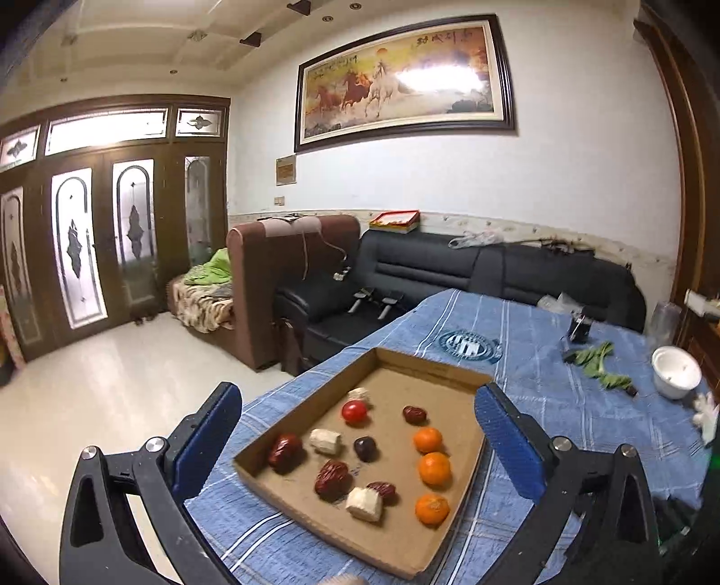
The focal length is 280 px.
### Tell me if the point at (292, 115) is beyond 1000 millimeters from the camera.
yep

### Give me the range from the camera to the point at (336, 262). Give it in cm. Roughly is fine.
188 centimeters

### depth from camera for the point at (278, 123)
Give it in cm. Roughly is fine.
235 centimeters

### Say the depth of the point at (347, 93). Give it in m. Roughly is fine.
1.80 meters

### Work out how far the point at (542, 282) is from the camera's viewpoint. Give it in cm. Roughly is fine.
120 centimeters

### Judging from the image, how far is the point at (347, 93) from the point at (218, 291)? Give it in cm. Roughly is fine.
191 centimeters

